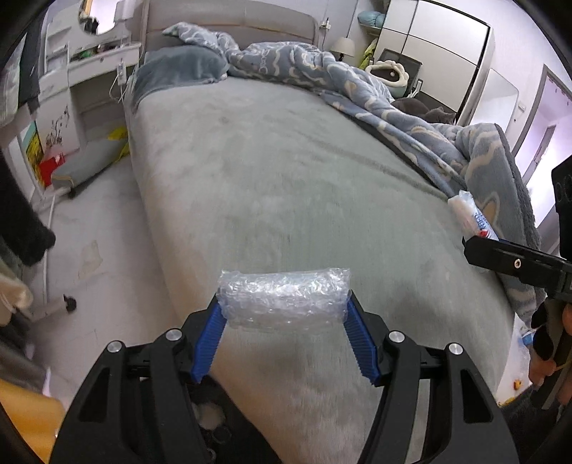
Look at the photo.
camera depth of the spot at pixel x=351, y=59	182.7 cm
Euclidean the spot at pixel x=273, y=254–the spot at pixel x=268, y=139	24.2 cm
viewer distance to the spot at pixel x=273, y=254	20.3 cm
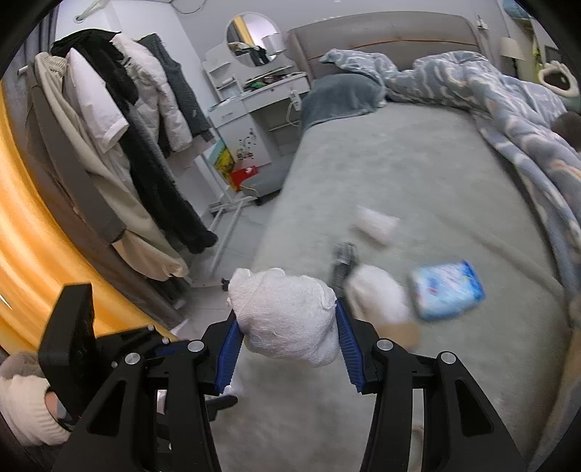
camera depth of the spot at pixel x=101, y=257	59.0 cm
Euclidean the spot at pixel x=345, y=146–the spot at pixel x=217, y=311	79.8 cm
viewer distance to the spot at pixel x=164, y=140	89.7 cm
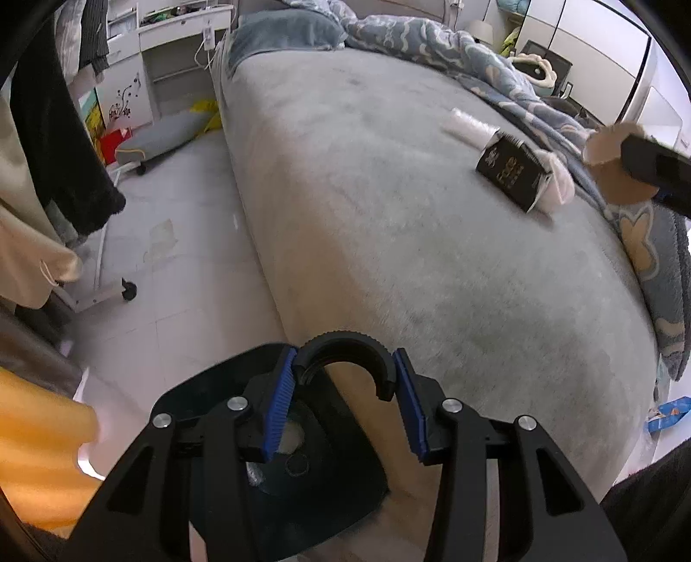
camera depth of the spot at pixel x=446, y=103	38.5 cm
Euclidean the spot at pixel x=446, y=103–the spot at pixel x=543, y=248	37.0 cm
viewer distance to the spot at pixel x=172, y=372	48.2 cm
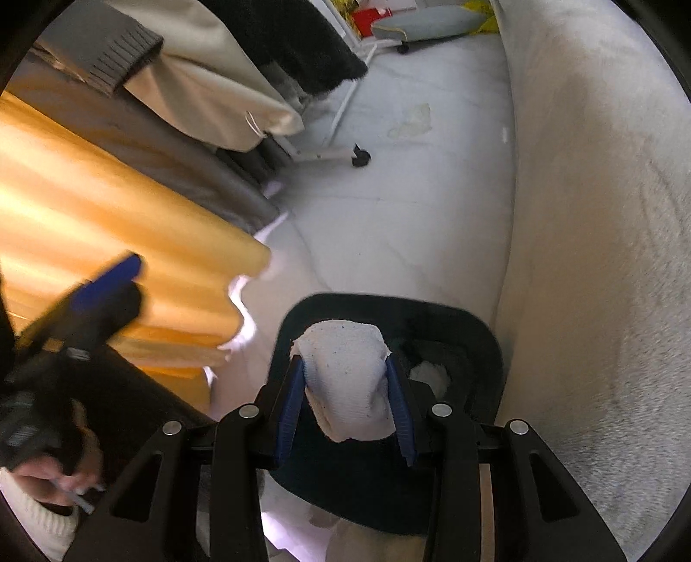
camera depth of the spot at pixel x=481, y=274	44.8 cm
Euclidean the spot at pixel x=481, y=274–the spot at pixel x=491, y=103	50.8 cm
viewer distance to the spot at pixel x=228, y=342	67.1 cm
